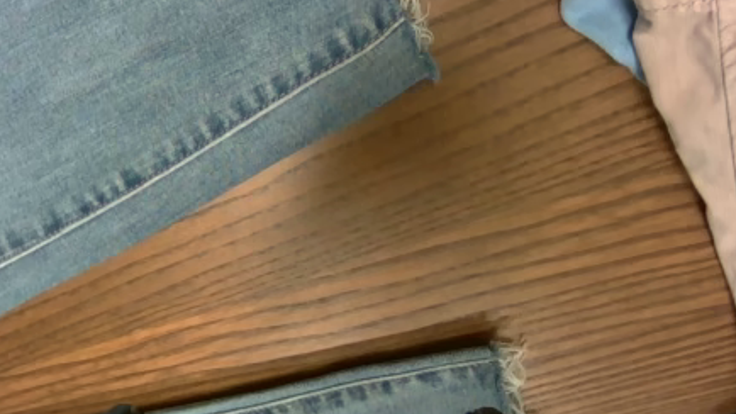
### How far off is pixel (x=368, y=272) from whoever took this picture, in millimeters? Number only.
249

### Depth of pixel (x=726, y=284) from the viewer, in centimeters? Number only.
25.2

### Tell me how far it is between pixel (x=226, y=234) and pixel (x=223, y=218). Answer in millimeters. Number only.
8

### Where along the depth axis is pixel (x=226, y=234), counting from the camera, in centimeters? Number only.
24.3

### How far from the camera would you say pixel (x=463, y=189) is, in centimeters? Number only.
23.8

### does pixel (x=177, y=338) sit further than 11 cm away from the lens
yes

